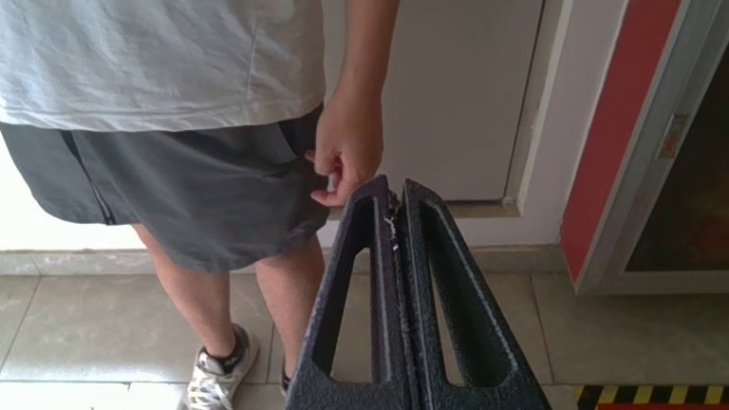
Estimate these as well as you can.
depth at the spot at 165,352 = 1.335 metres
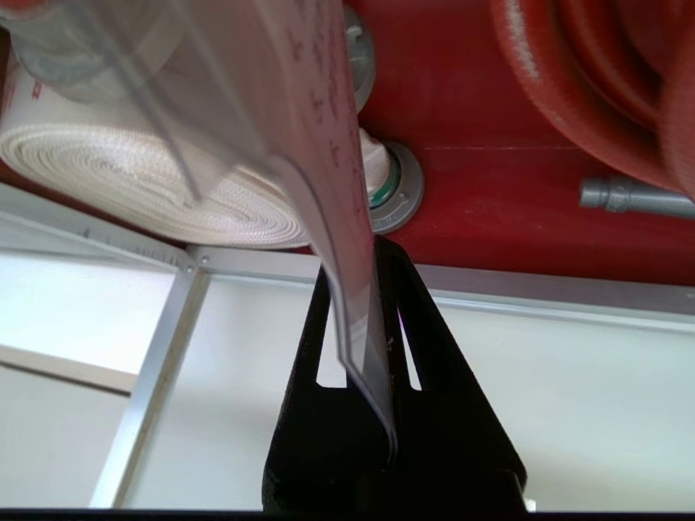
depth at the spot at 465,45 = 0.348 metres
